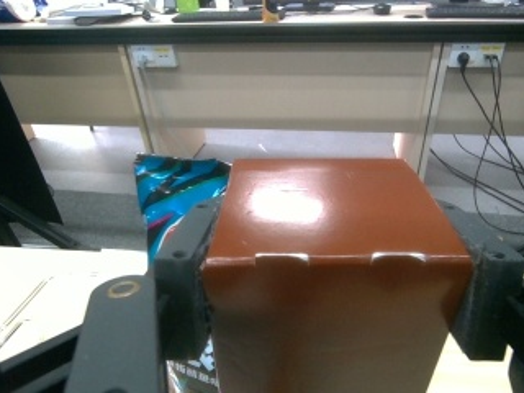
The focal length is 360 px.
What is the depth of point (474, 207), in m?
1.53
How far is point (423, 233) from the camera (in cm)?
7.7
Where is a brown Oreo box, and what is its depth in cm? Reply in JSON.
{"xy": [338, 267], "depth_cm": 7.0}
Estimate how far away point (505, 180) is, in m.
1.70
